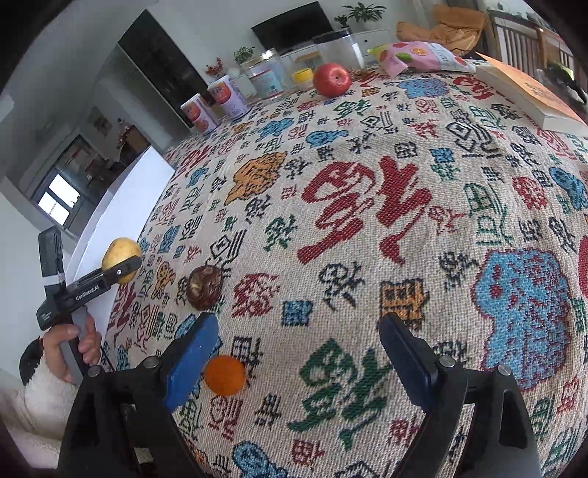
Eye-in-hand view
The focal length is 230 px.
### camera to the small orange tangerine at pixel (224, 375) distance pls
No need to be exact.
14 centimeters

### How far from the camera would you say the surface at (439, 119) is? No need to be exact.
20 centimeters

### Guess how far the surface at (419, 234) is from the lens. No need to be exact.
15 centimeters

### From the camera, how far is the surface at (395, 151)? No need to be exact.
20 centimeters

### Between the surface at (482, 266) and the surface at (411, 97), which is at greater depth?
The surface at (411, 97)

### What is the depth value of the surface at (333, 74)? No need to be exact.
29 centimeters

